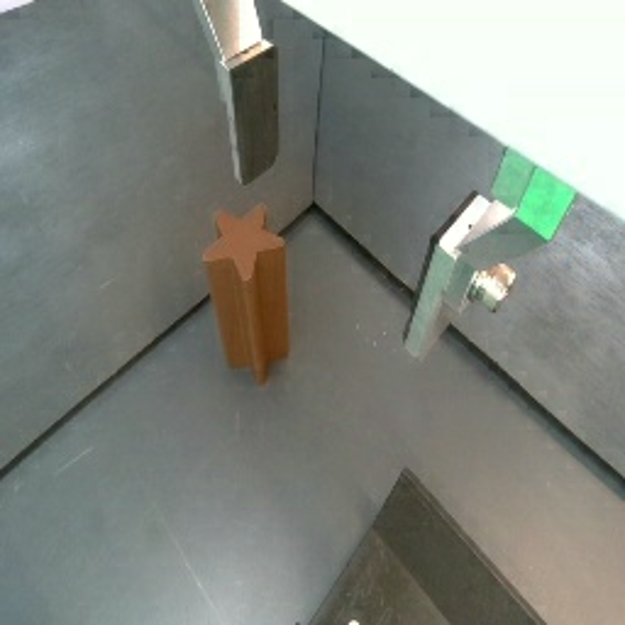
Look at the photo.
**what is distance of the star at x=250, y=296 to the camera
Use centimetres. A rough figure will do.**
25 centimetres

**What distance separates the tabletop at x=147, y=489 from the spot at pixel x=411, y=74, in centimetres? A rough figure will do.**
28 centimetres

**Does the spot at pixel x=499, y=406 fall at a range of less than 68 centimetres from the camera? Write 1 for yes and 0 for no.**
1

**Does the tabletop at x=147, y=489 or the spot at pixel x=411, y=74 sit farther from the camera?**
the tabletop at x=147, y=489

